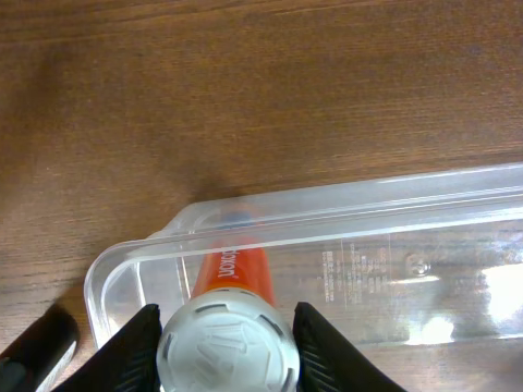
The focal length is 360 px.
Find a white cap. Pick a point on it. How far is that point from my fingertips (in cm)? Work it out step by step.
Where the fingertips would meet: pixel (227, 322), depth ≈ 9.5 cm
White cap: pixel (226, 350), depth ≈ 8.0 cm
Forward = object depth − fingertip depth = 8.0 − 9.5 = -1.5 cm
Right of the fingertips ≈ 0.0 cm
Down from the fingertips ≈ 0.1 cm
Distance = √(forward² + right² + down²) = √((-1.5)² + 0.0² + 0.1²) = 1.5 cm
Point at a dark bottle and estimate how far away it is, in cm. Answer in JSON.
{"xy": [25, 370], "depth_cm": 19.8}
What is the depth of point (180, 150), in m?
0.216
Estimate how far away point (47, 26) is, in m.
0.206
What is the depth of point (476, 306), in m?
0.223
